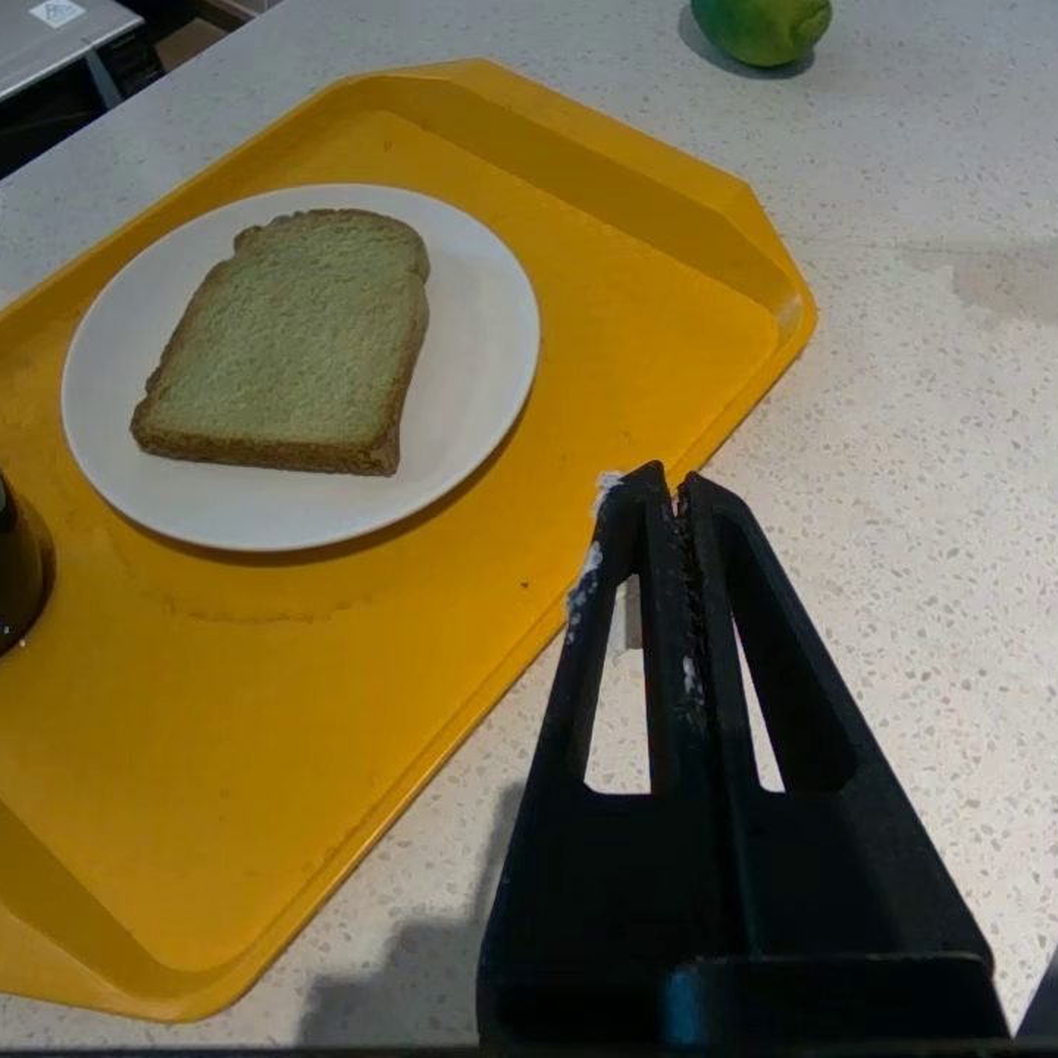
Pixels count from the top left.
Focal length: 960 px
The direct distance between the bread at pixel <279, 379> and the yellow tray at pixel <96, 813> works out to 6.9 inches.
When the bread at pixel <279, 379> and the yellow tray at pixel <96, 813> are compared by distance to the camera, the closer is the yellow tray.
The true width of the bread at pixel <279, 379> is 4.0 inches.
